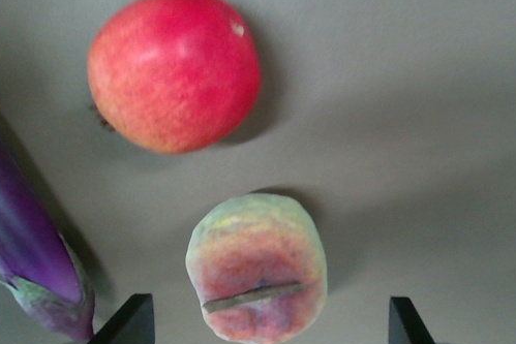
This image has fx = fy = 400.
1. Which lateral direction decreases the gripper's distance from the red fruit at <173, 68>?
left
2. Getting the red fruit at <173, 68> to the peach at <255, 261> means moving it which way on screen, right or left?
right
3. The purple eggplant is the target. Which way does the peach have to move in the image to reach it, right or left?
left
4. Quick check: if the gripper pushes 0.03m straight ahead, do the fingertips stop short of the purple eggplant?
yes
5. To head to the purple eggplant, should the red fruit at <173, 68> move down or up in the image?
down
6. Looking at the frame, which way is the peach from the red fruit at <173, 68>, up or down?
down
